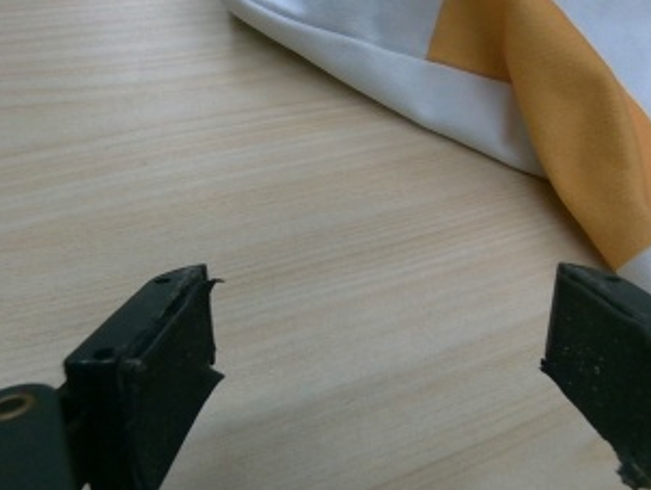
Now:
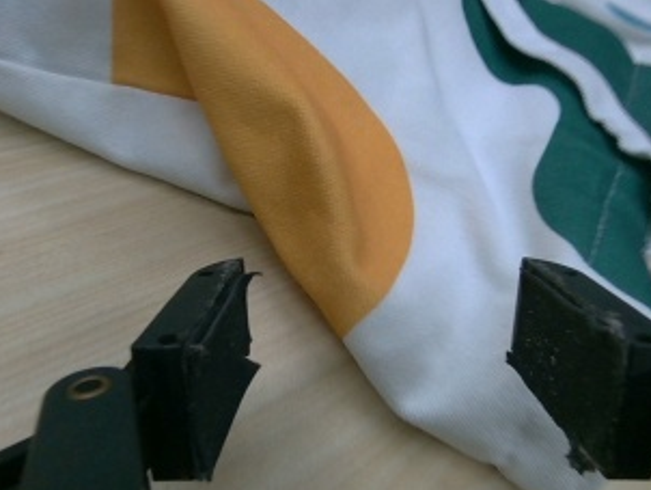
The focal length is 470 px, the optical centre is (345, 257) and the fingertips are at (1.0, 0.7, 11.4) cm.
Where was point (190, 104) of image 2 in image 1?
[483, 80]
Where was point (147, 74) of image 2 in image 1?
[454, 54]
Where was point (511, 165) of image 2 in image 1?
out of view
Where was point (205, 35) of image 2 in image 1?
[539, 19]
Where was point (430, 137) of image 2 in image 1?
out of view
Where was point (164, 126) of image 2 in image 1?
[463, 95]
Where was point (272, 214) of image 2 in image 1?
[562, 164]
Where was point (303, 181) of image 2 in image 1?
[599, 137]
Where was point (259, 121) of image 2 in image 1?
[567, 88]
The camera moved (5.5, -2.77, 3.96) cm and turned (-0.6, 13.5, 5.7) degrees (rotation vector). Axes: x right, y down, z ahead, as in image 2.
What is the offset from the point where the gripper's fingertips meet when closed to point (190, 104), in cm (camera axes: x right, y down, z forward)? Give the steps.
Match in image 1: (483, 80)
Lens distortion: small
Without the rotation = (483, 80) rotated by (0.6, -13.5, -5.7) degrees = (351, 74)
Shift in x = 351 − 190 = 161 px
Pixels from centre = 351 − 345 = 6 px
Depth = (focal length × move right − pixels from centre × move ahead) ÷ shift = (470 × 5.5 − 6 × 3.96) ÷ 161 = (2585 − 23.76) ÷ 161 = 2561.24 ÷ 161 = 15.9 cm
Right of the camera = (x − centre x) × depth ÷ focal length = (190 − 345) × 15.9 ÷ 470 = -5.2 cm
Down from the camera = (y − centre y) × depth ÷ focal length = (104 − 257) × 15.9 ÷ 470 = -5.2 cm
From the fingertips = (right, down, depth) − fingertips = (-5.2, -5.2, 15.9) − (1.0, 0.7, 11.4) = (-6.2, -5.9, 4.5) cm
Between the fingers? no
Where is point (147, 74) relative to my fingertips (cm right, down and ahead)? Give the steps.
Match in image 1: (454, 54)
Lens distortion: small
Without the rotation = (454, 54) rotated by (0.6, -13.5, -5.7) degrees = (321, 48)
Shift in x = 321 − 147 = 174 px
Pixels from centre = 321 − 345 = -24 px
Depth = (focal length × move right − pixels from centre × move ahead) ÷ shift = (470 × 5.5 − (-24) × 3.96) ÷ 174 = (2585 − (-95.04)) ÷ 174 = 2680.04 ÷ 174 = 15.4 cm
Right of the camera = (x − centre x) × depth ÷ focal length = (147 − 345) × 15.4 ÷ 470 = -6.5 cm
Down from the camera = (y − centre y) × depth ÷ focal length = (74 − 257) × 15.4 ÷ 470 = -6.0 cm
From the fingertips = (right, down, depth) − fingertips = (-6.5, -6.0, 15.4) − (1.0, 0.7, 11.4) = (-7.5, -6.7, 4.0) cm
Between the fingers? no
